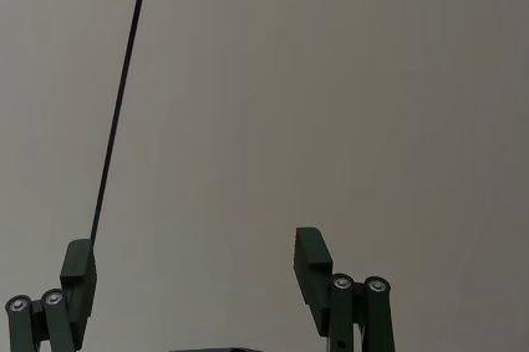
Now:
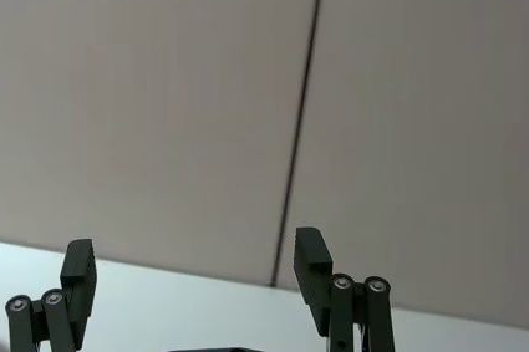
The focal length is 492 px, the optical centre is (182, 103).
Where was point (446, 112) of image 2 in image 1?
[220, 228]
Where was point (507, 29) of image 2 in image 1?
[269, 166]
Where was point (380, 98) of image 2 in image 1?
[165, 212]
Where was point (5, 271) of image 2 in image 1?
out of view
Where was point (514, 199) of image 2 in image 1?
[274, 301]
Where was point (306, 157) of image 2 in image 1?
[99, 258]
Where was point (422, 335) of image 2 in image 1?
out of view
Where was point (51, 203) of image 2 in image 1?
out of view
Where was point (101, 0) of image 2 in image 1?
out of view
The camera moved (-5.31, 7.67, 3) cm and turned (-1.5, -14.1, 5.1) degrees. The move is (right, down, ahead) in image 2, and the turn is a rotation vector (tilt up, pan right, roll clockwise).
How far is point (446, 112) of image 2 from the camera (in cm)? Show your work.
Match in image 1: (220, 228)
Lens distortion: small
Without the rotation = (220, 228) rotated by (1.5, 14.1, -5.1) degrees = (357, 211)
Parallax in y = 211 - 112 = 99 px
Pixels from centre = 211 - 103 = 108 px
Depth = (focal length × move down - pixels from centre × move ahead) / parallax = (492 × 7.67 - 108 × 3) / 99 = (3773.64 - 324) / 99 = 3449.64 / 99 = 34.8 cm
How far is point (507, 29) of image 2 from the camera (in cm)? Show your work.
Match in image 1: (269, 166)
Lens distortion: small
Without the rotation = (269, 166) rotated by (1.5, 14.1, -5.1) degrees = (407, 143)
Parallax in y = 143 - 29 = 114 px
Pixels from centre = 143 - 103 = 40 px
Depth = (focal length × move down - pixels from centre × move ahead) / parallax = (492 × 7.67 - 40 × 3) / 114 = (3773.64 - 120) / 114 = 3653.64 / 114 = 32.0 cm
